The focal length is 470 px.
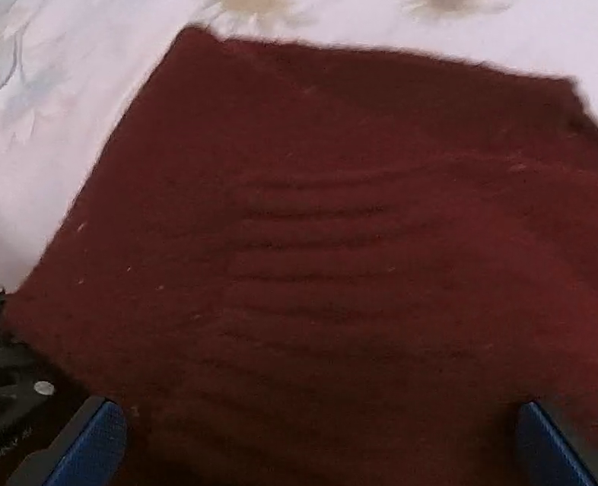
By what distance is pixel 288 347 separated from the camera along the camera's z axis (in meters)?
0.136

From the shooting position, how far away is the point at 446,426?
0.117 metres

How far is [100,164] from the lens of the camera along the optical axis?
186 millimetres

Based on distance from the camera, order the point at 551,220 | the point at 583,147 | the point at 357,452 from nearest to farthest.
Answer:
1. the point at 357,452
2. the point at 551,220
3. the point at 583,147

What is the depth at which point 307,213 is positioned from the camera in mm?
157

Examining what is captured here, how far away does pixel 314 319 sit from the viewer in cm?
13.9

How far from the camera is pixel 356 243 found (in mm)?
148

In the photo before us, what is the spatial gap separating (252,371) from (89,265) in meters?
0.073

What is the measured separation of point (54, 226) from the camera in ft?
0.688

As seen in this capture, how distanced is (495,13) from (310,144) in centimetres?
16.3

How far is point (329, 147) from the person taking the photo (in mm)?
178

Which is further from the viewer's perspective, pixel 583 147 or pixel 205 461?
pixel 583 147

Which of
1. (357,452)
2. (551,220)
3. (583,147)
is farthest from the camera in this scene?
(583,147)

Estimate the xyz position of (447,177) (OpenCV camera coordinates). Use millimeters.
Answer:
(51, -23, 156)

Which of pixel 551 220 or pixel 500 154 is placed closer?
pixel 551 220

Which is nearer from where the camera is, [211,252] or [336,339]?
[336,339]

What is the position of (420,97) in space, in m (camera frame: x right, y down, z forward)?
(0.053, -0.065, 0.198)

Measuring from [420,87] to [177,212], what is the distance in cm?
11.9

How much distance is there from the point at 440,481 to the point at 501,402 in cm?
2.7

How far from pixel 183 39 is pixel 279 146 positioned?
0.089m

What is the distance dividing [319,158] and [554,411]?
0.119 meters

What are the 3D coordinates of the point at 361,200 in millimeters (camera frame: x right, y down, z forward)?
(21, -14, 156)

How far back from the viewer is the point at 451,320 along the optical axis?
12.8 centimetres
